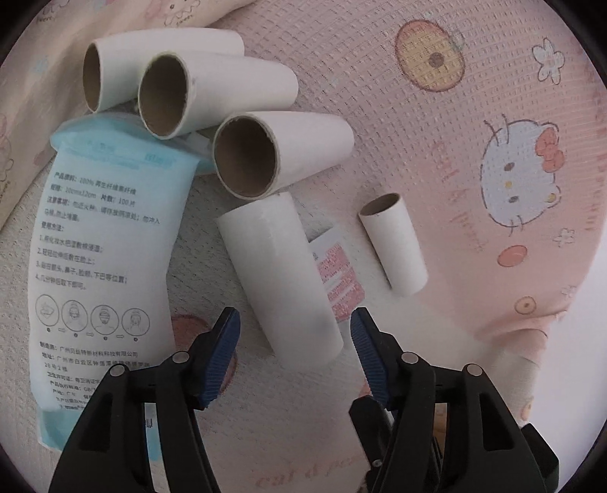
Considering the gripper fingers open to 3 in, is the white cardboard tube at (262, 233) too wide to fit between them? no
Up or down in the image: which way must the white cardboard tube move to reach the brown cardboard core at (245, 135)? up
